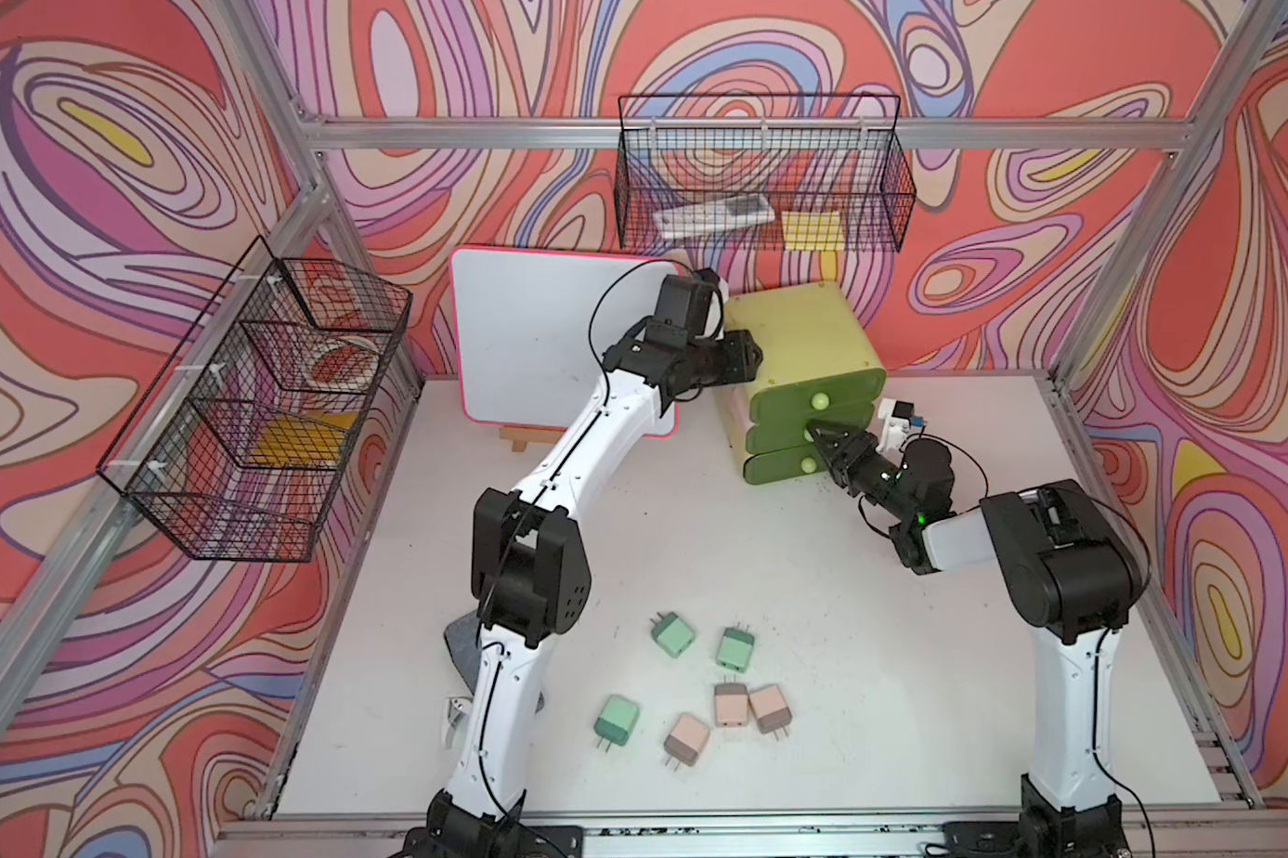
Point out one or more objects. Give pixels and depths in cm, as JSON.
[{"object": "grey remote in back basket", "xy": [714, 215], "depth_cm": 90.5}, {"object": "yellow item in left basket", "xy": [283, 439], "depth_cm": 72.7}, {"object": "yellow sponge in back basket", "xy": [826, 228], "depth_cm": 92.7}]
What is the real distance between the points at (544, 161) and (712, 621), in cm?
68.4
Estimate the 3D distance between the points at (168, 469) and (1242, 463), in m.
1.196
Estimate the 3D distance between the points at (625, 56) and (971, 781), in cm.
99.1
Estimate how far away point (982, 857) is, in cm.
74.7
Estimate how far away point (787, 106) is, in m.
0.912
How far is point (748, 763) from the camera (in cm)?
82.3
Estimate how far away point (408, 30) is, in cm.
83.0
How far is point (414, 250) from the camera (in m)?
1.060
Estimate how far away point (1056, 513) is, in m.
0.661
